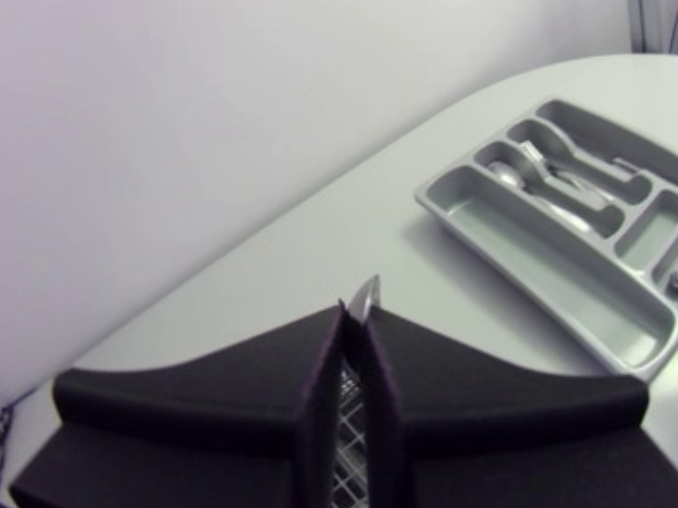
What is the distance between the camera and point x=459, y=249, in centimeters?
approximately 50.3 cm
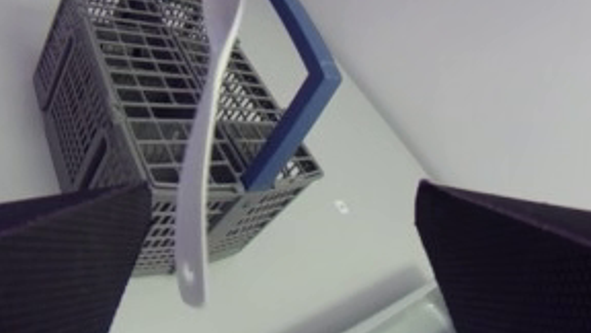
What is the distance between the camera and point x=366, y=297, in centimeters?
approximately 46.8 cm
